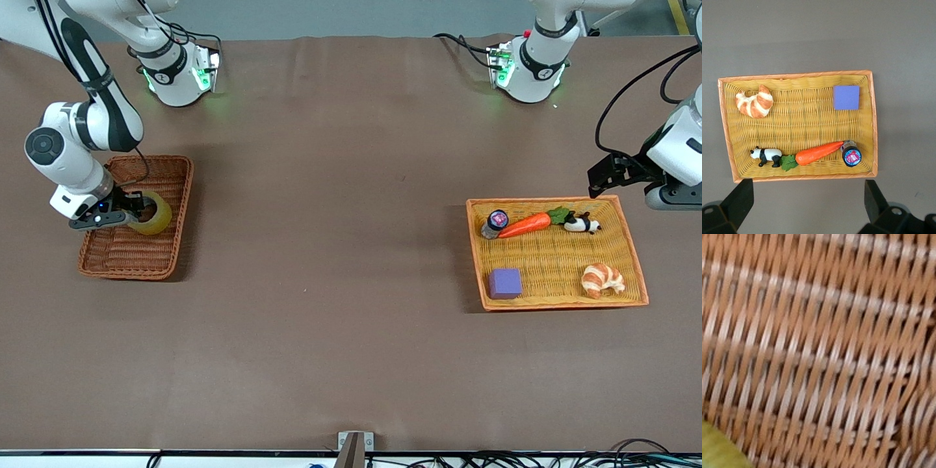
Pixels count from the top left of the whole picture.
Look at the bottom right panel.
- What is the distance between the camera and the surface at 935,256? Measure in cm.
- around 17.8 centimetres
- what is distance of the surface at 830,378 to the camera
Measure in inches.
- around 6.9 inches
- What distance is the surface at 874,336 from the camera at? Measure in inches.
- around 7.0 inches
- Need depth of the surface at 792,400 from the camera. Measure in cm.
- around 17.5 centimetres
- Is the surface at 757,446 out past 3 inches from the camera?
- yes
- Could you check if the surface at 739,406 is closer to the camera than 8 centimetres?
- no
